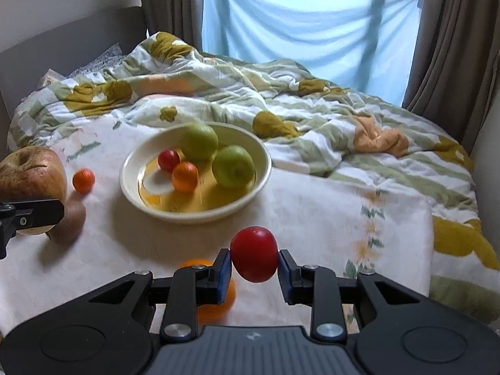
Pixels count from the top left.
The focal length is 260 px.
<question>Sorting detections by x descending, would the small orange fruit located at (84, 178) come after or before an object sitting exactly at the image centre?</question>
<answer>after</answer>
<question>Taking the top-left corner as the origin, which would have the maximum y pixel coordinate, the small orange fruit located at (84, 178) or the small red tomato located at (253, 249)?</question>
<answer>the small red tomato</answer>
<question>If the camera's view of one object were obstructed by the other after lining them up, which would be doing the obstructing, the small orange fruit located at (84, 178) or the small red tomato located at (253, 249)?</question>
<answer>the small red tomato</answer>
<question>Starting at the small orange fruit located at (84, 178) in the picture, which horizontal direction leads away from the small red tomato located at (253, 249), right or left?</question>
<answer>left</answer>
